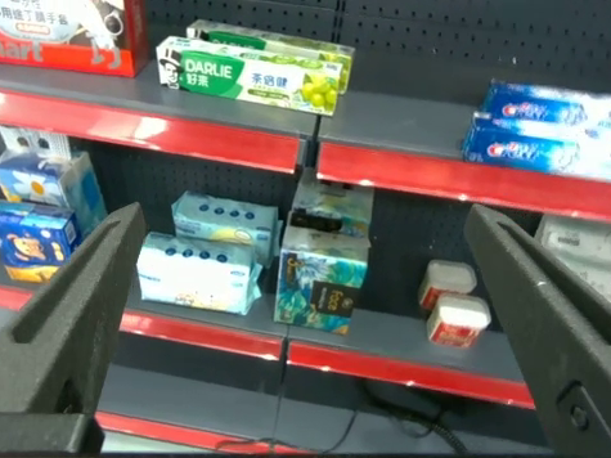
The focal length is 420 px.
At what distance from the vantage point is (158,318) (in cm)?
72.8

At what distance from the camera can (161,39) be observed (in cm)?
63.4

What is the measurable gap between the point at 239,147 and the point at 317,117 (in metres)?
0.102

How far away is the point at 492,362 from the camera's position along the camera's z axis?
0.764m

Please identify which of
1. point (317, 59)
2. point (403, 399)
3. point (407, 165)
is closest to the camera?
point (407, 165)

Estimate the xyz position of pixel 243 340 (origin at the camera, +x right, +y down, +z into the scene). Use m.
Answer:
(-0.109, 0.197, 0.736)

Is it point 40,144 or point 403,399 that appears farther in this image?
point 403,399

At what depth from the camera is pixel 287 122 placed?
0.482m

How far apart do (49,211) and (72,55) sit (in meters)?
0.291

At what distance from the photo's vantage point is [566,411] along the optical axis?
0.088m

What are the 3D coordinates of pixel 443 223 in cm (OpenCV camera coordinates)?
(26.2, -1.0, 82.1)

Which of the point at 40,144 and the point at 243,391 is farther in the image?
the point at 243,391

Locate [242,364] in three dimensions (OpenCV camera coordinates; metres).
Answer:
(-0.158, 0.343, 1.046)

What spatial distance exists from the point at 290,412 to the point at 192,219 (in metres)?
0.551

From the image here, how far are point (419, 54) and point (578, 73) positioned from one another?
23.8 cm

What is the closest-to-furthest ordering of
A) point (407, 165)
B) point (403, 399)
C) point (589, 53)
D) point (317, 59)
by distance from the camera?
point (407, 165), point (317, 59), point (589, 53), point (403, 399)

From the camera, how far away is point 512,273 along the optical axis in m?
0.109

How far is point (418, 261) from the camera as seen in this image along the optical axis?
0.866 m

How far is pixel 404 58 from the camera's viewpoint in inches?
26.26

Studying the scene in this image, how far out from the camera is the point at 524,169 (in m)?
0.465

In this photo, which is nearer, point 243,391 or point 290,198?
point 290,198

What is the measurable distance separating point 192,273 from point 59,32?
39.6 centimetres

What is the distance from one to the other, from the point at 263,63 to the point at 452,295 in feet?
1.709
